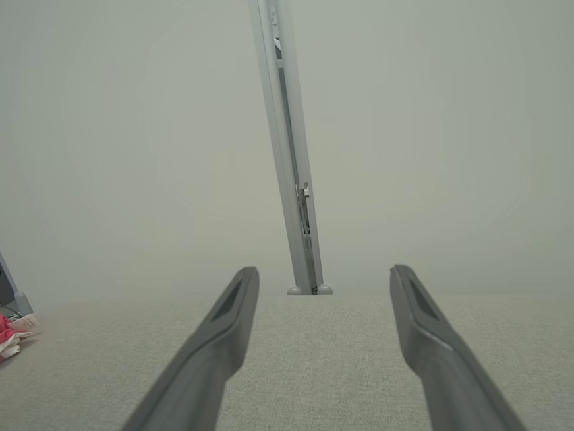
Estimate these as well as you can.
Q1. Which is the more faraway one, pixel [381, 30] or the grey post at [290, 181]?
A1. the grey post at [290, 181]

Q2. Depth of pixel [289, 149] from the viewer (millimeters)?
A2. 742 millimeters

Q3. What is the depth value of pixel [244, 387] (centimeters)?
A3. 31.2 centimeters

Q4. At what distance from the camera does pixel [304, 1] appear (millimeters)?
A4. 648 millimeters

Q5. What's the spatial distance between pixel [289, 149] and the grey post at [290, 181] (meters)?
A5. 0.069 meters

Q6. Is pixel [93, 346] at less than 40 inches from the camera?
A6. yep

